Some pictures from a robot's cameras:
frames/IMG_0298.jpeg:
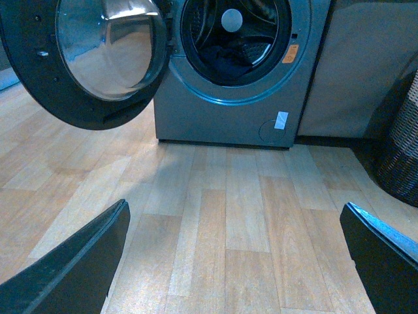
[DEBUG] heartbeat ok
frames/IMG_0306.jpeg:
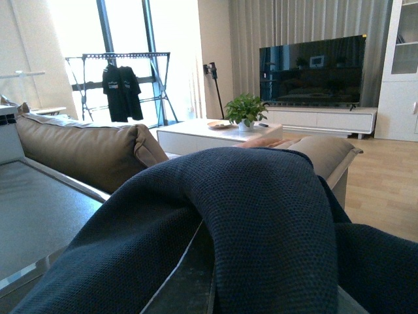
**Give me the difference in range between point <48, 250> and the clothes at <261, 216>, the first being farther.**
Close to 18.9 cm.

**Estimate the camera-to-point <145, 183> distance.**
I'd estimate 10.7 cm.

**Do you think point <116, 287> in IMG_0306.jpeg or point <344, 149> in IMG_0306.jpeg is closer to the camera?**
Point <116, 287> in IMG_0306.jpeg.

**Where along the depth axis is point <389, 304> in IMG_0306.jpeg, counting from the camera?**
I'd say 8.4 cm.

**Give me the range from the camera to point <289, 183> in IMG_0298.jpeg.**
The camera is 101.9 cm from point <289, 183> in IMG_0298.jpeg.

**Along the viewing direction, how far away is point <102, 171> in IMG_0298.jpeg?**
101.2 cm or so.

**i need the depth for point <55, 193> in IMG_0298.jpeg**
Looks like 90.0 cm.

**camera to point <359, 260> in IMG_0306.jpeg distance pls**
Roughly 9.1 cm.

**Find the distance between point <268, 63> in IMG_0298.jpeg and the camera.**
Its depth is about 95.4 cm.

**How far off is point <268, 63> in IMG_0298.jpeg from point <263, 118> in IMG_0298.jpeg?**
About 21.6 cm apart.

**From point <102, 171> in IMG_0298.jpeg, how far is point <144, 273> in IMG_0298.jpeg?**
approx 48.7 cm

